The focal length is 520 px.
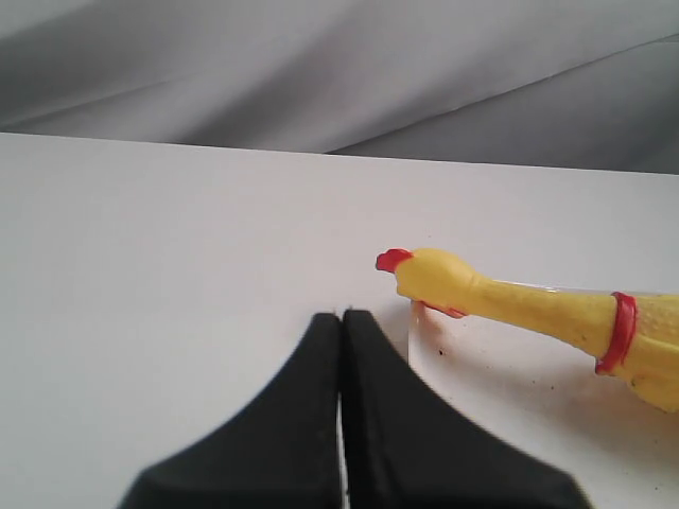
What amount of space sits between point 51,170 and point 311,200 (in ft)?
0.931

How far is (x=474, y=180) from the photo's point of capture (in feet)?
2.031

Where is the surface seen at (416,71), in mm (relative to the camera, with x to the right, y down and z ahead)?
(113, -229, 754)

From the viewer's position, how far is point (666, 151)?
0.813 meters

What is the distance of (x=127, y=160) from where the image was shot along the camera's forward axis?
23.68 inches

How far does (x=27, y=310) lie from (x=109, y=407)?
0.120 metres

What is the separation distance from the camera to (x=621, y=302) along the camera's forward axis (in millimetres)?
296

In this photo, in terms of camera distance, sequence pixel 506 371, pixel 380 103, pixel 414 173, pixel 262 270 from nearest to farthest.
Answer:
pixel 506 371 → pixel 262 270 → pixel 414 173 → pixel 380 103

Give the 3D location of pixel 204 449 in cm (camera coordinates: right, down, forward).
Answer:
(-1.7, 2.8, 6.7)

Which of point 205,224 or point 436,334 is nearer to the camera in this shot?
point 436,334

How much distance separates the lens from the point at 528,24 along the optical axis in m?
0.716

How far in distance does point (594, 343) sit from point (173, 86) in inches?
25.35

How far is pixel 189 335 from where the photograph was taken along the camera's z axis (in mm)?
374

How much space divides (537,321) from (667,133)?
63.8cm

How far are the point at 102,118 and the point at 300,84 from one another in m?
0.289

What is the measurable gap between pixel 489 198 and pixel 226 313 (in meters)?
0.329

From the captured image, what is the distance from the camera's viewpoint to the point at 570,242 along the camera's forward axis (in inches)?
20.34

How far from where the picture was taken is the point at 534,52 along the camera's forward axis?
737 mm

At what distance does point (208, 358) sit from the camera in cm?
35.8

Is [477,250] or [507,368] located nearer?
[507,368]

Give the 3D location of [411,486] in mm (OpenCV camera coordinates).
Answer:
(7, 25, 52)

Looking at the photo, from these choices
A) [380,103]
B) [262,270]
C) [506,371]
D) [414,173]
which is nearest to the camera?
[506,371]

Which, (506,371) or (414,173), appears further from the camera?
(414,173)
